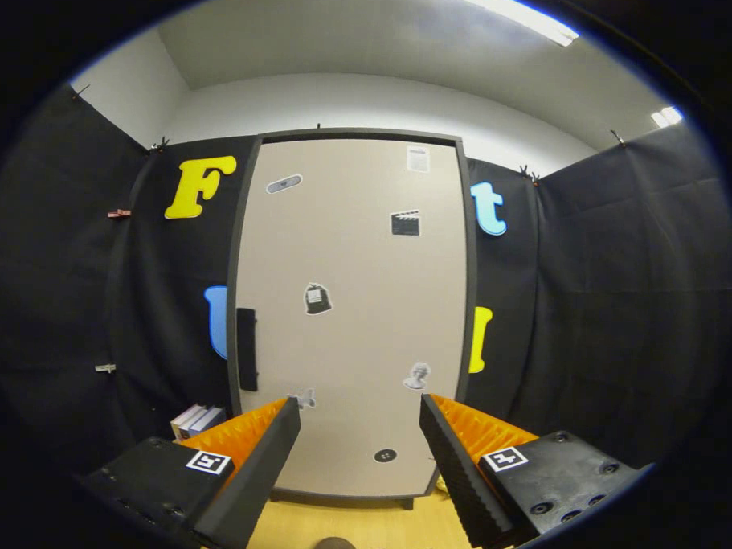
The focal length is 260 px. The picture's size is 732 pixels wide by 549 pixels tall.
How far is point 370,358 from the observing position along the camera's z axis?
1.141 feet

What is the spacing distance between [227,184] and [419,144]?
29.34 inches

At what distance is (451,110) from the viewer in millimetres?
1098

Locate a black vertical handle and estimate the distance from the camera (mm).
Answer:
(247, 349), 338 mm

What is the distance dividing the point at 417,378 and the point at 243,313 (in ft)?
0.895

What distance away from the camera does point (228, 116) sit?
897mm

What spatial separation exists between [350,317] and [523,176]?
1134 millimetres

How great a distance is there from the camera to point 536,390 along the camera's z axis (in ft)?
2.541

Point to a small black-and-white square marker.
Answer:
(209,462)

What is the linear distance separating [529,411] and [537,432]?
0.379ft

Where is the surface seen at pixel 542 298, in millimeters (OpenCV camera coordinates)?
(698, 99, 869)

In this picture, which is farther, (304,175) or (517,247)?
(517,247)

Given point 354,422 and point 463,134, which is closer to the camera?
point 354,422

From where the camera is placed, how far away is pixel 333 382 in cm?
34.4

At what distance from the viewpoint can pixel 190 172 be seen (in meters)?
0.795

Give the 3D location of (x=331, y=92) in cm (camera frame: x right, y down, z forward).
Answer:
(-16.4, -105.2, 100.2)

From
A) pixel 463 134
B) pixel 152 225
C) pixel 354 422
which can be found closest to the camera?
pixel 354 422

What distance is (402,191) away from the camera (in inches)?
14.59

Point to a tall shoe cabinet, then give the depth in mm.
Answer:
(350, 309), 354 mm

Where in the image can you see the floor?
(354, 526)

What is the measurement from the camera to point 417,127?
101.4cm
